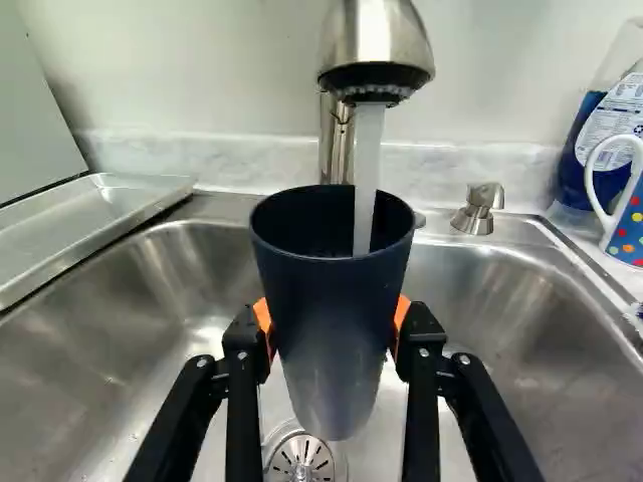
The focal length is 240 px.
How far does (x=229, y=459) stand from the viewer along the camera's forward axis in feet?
0.268

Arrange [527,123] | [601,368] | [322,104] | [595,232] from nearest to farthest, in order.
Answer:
1. [601,368]
2. [322,104]
3. [595,232]
4. [527,123]

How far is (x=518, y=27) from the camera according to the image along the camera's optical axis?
0.963 feet

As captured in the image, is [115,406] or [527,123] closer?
[115,406]

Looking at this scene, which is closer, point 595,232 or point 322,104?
point 322,104

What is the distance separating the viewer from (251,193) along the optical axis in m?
0.441

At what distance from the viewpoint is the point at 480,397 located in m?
0.101

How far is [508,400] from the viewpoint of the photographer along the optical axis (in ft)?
1.027

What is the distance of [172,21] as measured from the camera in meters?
0.350

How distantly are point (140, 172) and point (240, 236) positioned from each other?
0.996ft

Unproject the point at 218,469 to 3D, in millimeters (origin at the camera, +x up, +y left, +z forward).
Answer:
(-267, 137, 289)

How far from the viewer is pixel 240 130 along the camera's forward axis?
0.424 meters

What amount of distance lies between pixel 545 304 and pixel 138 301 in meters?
0.507

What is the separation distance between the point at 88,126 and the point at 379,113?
2.118 feet

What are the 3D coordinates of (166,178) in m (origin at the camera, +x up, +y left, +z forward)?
(0.140, 0.314, 0.457)

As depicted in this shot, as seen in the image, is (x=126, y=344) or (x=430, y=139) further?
(x=430, y=139)

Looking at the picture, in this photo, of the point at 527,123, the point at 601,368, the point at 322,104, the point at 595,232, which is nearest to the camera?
the point at 601,368

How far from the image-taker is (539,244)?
30.1 centimetres

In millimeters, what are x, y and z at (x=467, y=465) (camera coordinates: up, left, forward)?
(-258, -166, 284)

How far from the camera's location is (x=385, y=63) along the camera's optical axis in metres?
0.083

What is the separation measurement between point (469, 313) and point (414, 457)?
0.298m

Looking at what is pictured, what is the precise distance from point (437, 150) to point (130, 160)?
1.845ft

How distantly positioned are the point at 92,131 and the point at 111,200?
161mm
